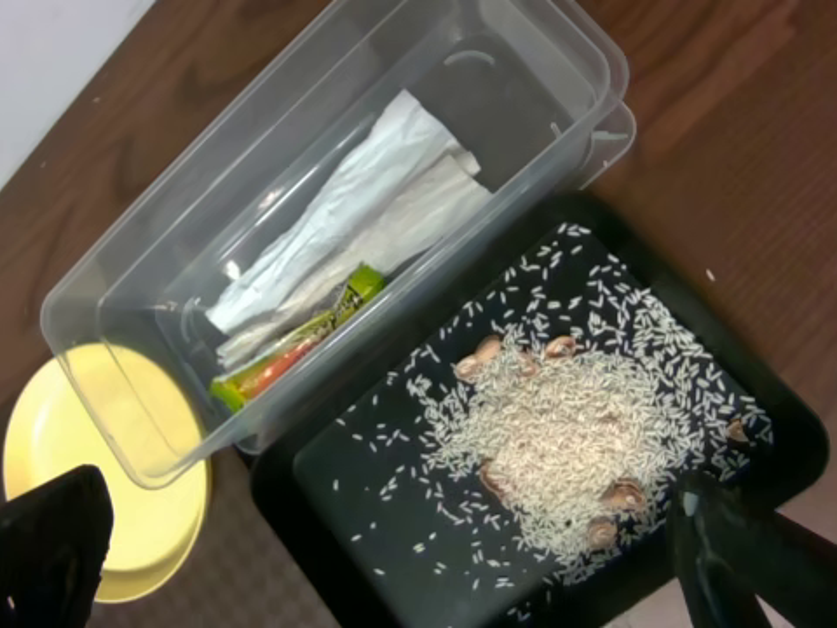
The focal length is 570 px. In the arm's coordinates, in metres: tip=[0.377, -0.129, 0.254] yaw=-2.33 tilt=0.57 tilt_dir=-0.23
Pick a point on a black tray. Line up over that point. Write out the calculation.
Black tray: pixel (408, 599)
Where the gripper would land: (517, 394)
Error right in the image: about -0.068 m
Error up in the image: about -0.130 m
Image right, in the arm's axes = (cos(yaw), sin(yaw)) = (cos(-2.33), sin(-2.33)) = (-0.688, -0.725)
Image up, in the arm's axes = (-sin(yaw), cos(yaw)) = (0.725, -0.688)
Move = error right * image right + error up * image up = -0.068 * (-0.688, -0.725) + (-0.130) * (0.725, -0.688) = (-0.047, 0.139) m
Goal = tip + move = (0.377, -0.129) + (-0.047, 0.139) = (0.330, 0.010) m
Distance to move = sqrt((-0.047)^2 + 0.139^2) = 0.147 m
Lined up before moving (within 0.02 m)? 0.147 >= 0.02, so no
